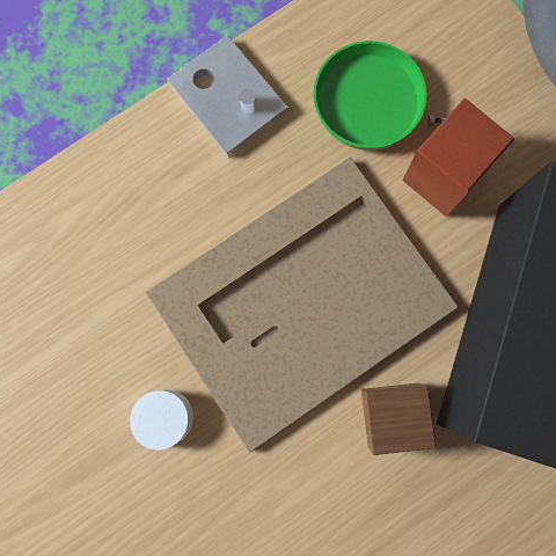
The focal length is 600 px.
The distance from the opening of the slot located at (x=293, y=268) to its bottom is 7 millimeters.
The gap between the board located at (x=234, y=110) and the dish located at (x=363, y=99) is 16 millimeters.
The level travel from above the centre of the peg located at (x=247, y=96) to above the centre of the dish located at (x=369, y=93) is 75 millimeters.
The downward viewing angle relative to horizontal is 81°.
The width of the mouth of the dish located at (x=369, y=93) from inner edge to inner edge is 67 millimeters.
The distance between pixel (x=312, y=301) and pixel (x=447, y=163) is 111 millimeters.
